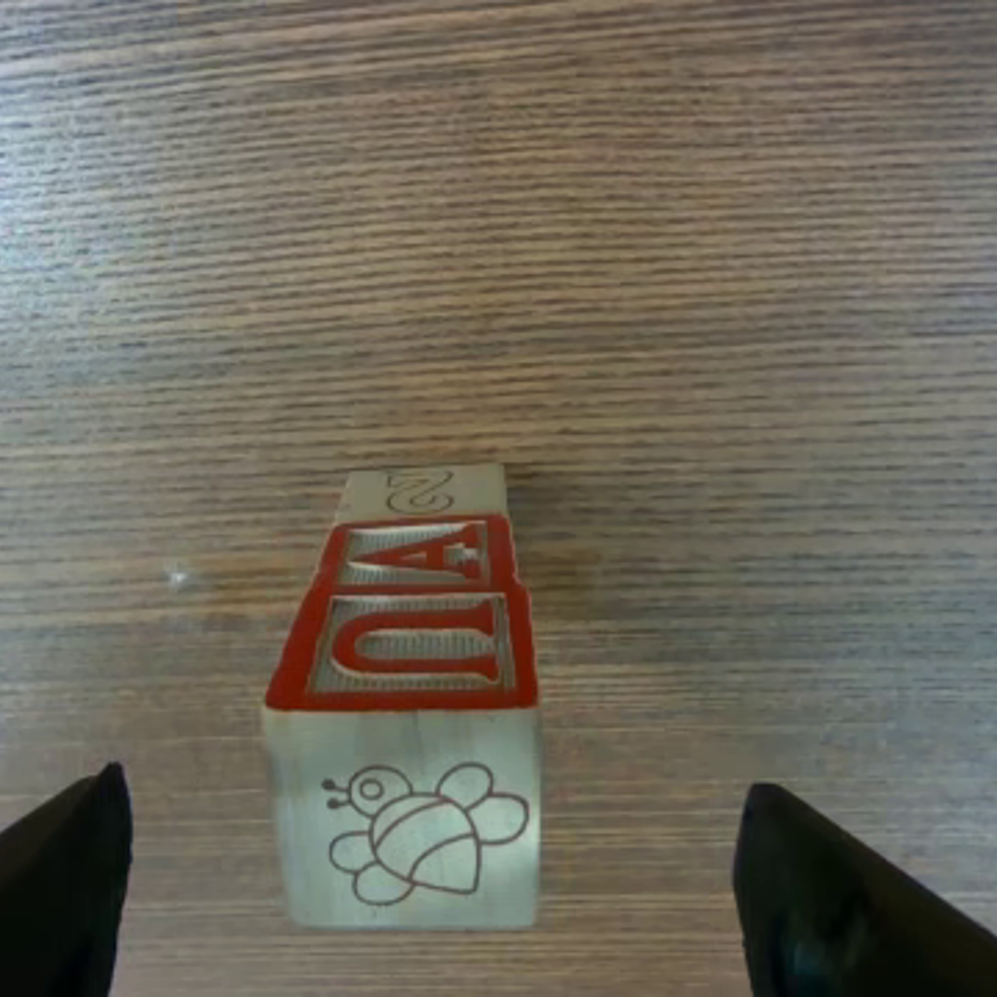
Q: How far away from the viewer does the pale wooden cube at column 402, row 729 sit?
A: 9.8 centimetres.
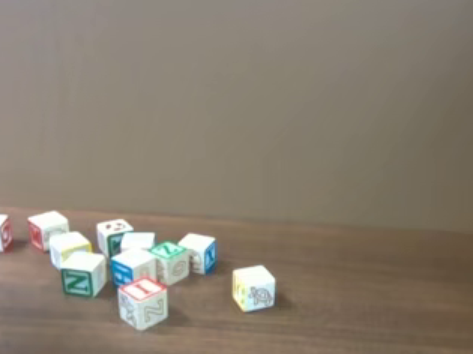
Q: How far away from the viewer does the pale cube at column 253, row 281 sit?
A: 43.9 centimetres.
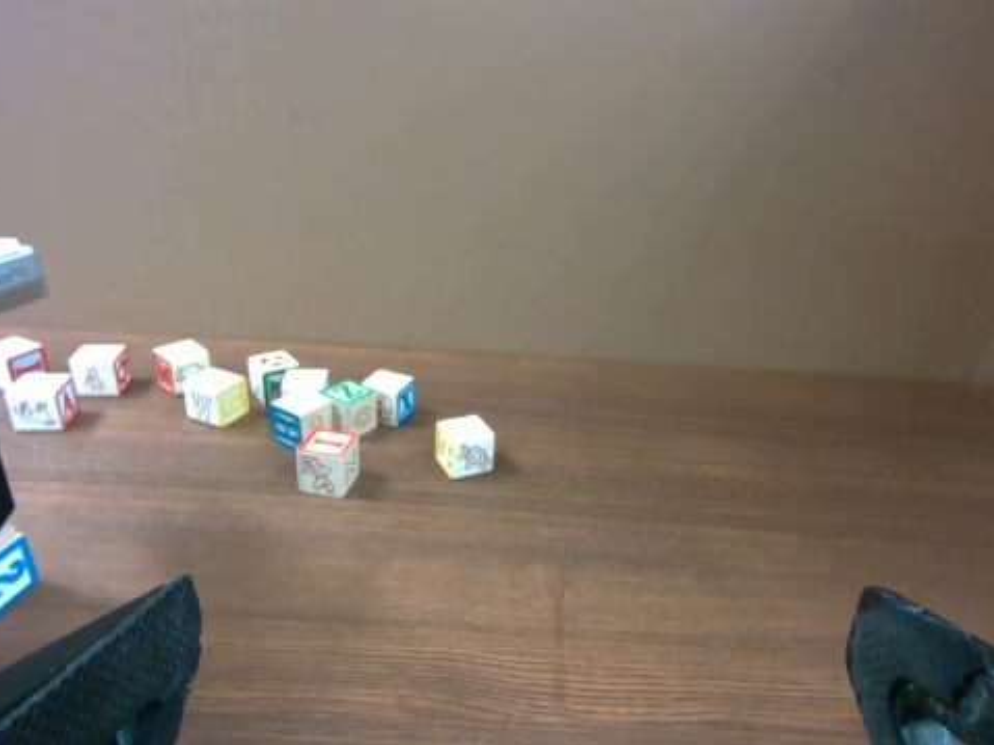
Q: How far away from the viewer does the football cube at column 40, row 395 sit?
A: 44.3 centimetres.
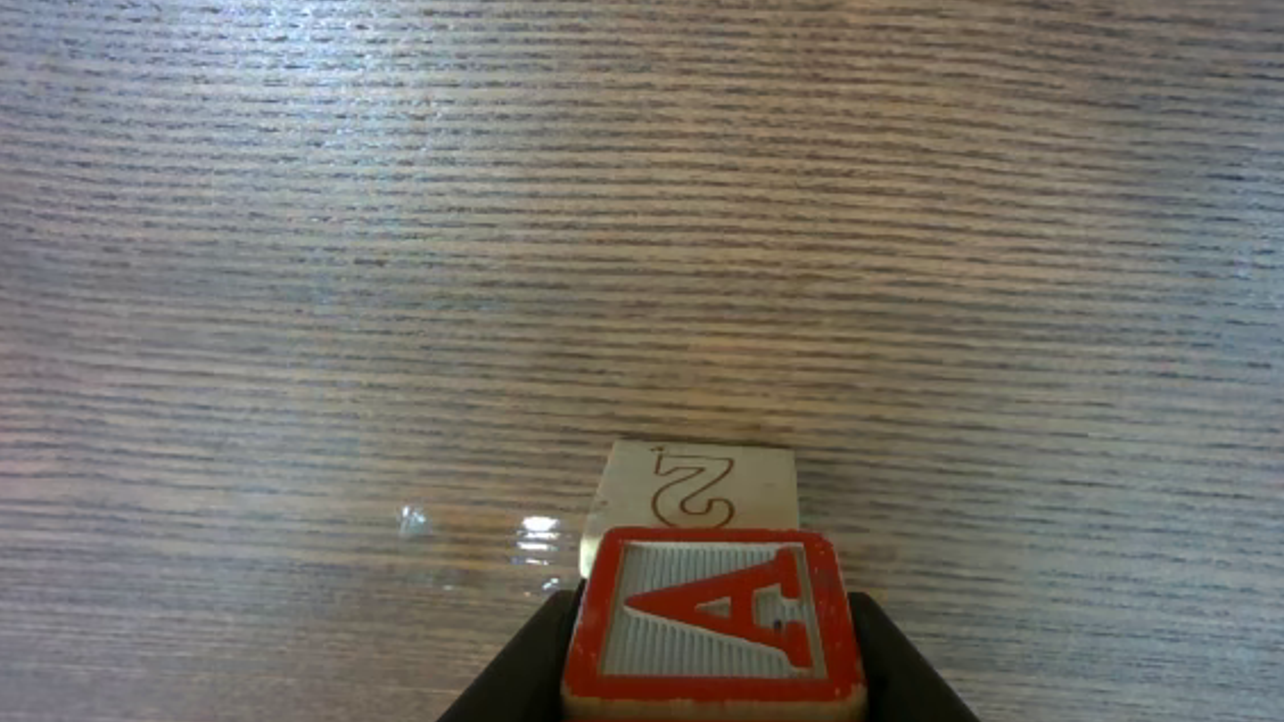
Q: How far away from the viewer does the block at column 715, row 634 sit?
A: 7.7 centimetres.
